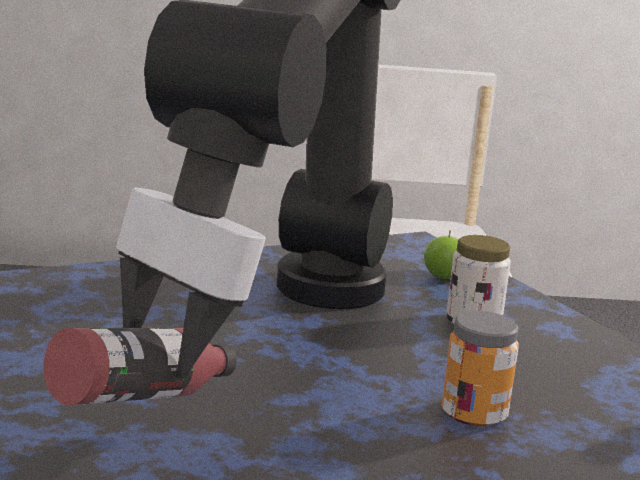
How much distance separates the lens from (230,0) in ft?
10.458

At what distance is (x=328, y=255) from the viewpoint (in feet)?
4.235

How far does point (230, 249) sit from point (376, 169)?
1798mm

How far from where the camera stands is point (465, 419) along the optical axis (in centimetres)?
101.1

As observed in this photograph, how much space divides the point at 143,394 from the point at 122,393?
0.088 feet

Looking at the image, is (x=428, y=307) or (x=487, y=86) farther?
(x=487, y=86)

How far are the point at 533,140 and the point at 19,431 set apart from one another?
2.667 m

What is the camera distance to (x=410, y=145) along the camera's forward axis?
258.5cm

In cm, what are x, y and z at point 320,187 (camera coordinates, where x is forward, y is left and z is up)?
(126.4, -0.1, 6.4)

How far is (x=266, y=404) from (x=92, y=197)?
2455 mm

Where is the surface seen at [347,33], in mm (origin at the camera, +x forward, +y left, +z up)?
(1177, -31, 236)

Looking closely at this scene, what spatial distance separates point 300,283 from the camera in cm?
128.3

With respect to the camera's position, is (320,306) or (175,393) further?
(320,306)

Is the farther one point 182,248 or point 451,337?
point 451,337

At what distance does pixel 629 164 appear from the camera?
3410mm

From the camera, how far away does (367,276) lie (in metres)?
1.305

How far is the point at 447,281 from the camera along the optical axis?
1415 mm
